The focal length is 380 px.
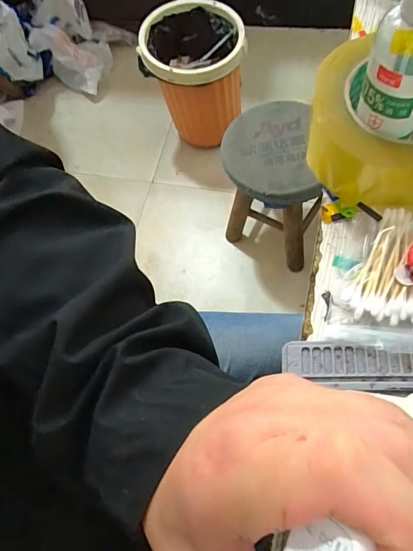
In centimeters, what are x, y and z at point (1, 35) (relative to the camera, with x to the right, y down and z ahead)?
(-58.0, -68.3, 125.9)

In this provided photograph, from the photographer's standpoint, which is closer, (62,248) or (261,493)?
(261,493)

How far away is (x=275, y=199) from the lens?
84.0 cm

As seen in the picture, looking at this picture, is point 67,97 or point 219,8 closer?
point 219,8

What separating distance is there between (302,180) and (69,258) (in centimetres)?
67.0

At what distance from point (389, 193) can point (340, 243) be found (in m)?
0.046

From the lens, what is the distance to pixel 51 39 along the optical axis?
4.365ft

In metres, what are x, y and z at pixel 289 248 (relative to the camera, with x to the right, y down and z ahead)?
(0.228, -0.065, 0.997)

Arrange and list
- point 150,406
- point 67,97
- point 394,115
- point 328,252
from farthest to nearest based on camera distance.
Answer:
point 67,97 > point 328,252 > point 394,115 > point 150,406

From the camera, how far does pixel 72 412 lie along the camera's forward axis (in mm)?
173

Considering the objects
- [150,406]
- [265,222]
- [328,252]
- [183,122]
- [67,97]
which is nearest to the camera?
[150,406]

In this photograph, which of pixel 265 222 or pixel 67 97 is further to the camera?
pixel 67 97

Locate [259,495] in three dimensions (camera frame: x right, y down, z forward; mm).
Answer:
(16, 64, 103)

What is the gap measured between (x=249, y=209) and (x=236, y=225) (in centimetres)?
6.9

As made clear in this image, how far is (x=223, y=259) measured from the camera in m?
1.099

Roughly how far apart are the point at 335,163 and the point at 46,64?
1437 millimetres

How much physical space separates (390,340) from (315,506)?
0.147m

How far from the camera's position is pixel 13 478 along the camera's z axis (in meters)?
0.233

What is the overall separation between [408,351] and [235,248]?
0.914 m

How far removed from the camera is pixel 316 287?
24.5cm

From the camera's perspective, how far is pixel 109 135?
1.424 metres

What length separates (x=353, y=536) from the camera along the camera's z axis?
9.2cm

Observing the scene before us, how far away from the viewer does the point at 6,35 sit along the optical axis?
4.160ft
